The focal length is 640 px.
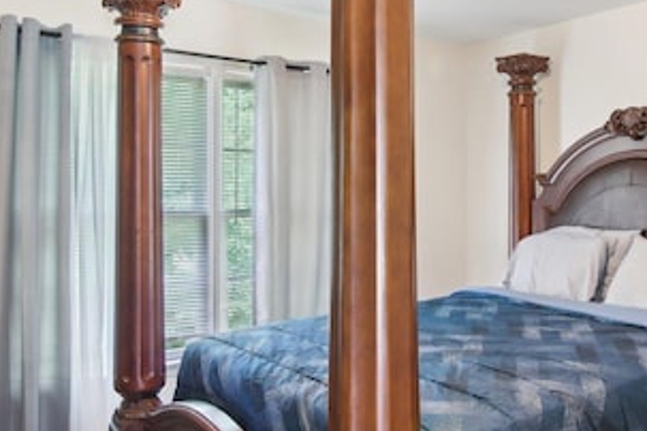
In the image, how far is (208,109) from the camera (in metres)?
3.58

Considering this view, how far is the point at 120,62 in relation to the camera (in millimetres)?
2655

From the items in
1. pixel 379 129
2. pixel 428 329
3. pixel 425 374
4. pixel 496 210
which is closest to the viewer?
pixel 379 129

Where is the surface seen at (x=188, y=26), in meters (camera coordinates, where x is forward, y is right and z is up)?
(3.53, -0.69, 1.02)

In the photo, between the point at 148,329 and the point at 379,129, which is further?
the point at 148,329

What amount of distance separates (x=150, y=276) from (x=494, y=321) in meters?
1.42

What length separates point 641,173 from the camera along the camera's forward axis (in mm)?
3081

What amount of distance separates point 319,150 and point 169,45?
3.12 feet

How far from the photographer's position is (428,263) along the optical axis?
14.6ft

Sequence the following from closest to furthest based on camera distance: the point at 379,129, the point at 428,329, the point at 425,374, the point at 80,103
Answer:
1. the point at 379,129
2. the point at 425,374
3. the point at 428,329
4. the point at 80,103

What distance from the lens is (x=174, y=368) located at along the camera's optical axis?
11.8ft

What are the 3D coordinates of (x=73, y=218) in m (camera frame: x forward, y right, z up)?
(3.18, -1.12, -0.01)

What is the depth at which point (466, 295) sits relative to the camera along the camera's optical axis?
3314mm

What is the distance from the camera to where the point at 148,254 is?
8.73ft

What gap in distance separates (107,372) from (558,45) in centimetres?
311

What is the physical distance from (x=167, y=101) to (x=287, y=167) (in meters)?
0.70

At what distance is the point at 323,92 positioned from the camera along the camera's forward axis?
3.71 meters

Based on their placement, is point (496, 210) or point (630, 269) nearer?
point (630, 269)

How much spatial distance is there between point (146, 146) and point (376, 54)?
66.9 inches

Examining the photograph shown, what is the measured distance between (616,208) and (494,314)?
101 cm

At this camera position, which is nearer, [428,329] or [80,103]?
[428,329]

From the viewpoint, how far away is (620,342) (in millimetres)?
2243

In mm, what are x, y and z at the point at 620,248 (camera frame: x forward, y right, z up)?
(3000, 1494, -168)
